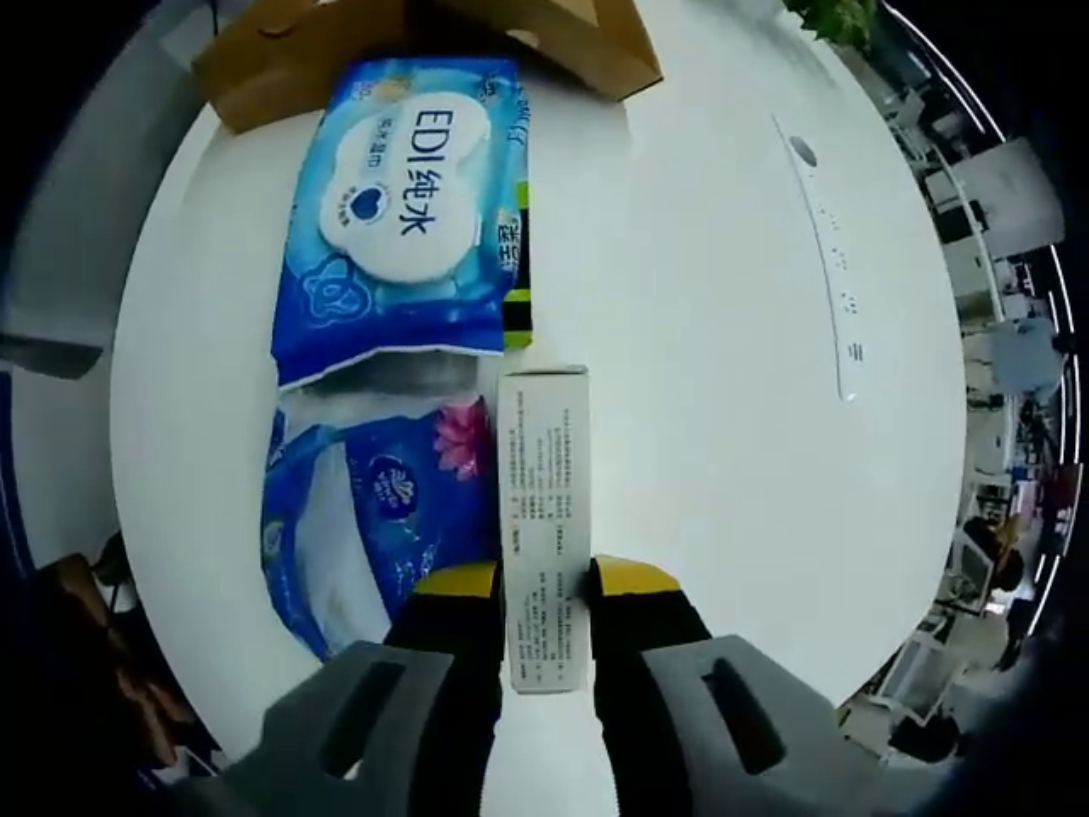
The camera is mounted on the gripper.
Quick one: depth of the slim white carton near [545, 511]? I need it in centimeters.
approximately 10.8 cm
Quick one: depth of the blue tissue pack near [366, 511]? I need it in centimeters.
approximately 9.9 cm
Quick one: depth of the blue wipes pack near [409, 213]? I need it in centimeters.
approximately 12.7 cm
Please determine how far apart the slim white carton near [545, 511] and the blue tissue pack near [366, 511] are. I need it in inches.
approximately 2.2 in
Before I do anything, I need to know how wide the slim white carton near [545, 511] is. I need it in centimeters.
approximately 2.8 cm
